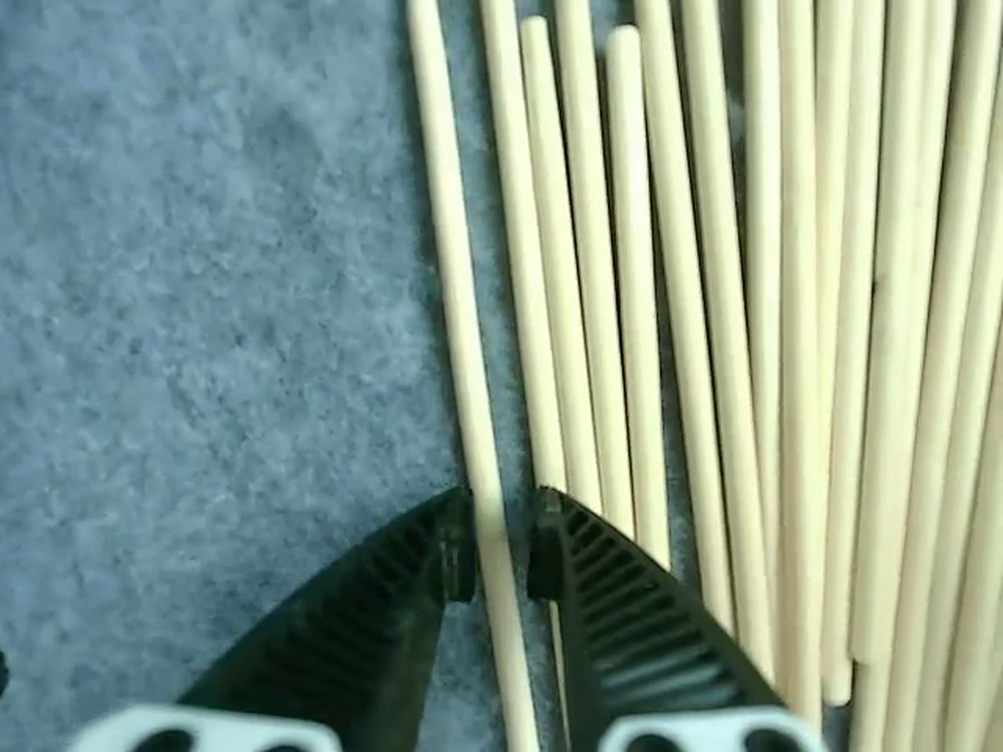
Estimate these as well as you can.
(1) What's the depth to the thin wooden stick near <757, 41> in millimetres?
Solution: roughly 118 millimetres
